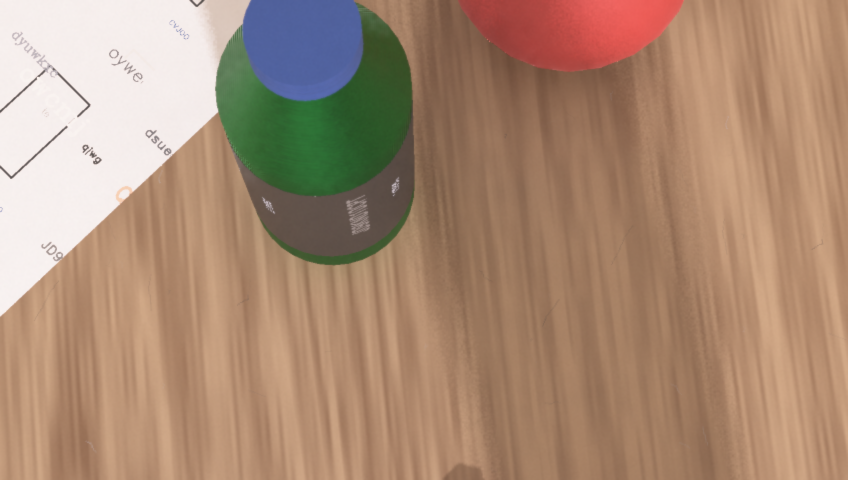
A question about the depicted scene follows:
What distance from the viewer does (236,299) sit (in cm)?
62.0

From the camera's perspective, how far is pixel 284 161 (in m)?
0.506

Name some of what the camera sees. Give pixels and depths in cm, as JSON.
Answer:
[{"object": "bottle", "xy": [320, 125], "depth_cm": 49.3}]

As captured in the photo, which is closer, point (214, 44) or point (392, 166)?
point (392, 166)

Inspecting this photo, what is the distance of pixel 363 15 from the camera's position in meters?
0.509

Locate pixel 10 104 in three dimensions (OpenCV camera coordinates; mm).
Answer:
(-140, -46, 635)

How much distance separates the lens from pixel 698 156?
631 millimetres

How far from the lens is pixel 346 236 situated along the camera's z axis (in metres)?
0.583

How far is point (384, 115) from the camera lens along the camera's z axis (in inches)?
19.91

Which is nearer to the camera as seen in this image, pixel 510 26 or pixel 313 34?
pixel 313 34

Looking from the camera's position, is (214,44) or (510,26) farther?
(214,44)

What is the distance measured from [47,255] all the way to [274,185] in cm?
12.9

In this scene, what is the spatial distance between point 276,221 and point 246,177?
3.2 cm

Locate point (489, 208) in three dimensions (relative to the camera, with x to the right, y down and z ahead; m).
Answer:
(0.022, -0.011, 0.627)

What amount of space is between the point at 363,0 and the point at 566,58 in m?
0.086

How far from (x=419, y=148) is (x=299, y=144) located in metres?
0.136

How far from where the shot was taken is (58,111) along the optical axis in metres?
0.634

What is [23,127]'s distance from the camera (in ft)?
2.077
